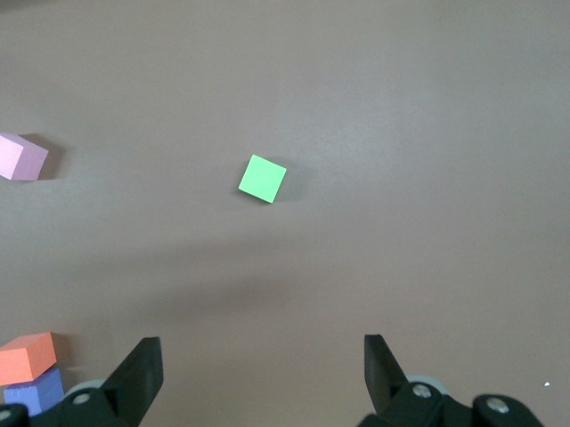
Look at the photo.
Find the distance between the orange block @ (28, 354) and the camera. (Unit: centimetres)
The orange block @ (28, 354) sits about 57 centimetres away.

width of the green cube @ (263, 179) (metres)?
Something like 0.06 metres.

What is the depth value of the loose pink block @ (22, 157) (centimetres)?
56 centimetres, roughly.

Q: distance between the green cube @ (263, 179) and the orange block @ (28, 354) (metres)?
Close to 0.49 metres.

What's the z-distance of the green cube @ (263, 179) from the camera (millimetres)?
Roughly 560 millimetres.

